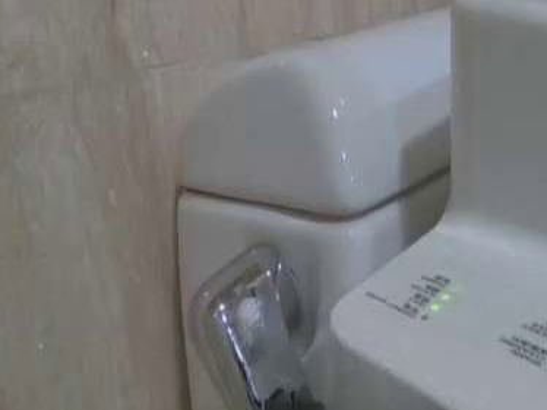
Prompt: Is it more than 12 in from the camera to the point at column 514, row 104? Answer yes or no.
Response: No

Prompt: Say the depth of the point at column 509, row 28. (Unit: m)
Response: About 0.215 m

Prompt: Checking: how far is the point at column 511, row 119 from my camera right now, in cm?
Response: About 22.1 cm

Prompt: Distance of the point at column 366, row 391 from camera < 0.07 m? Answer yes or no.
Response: No

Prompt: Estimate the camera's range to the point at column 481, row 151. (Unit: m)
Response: About 0.232 m

